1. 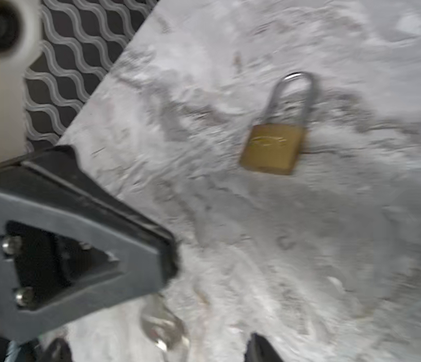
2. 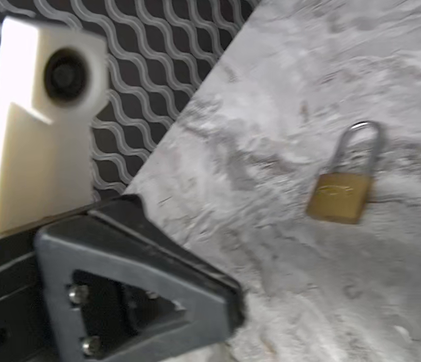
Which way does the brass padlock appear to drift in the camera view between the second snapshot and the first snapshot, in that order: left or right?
left
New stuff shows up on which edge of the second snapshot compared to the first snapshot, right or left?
left
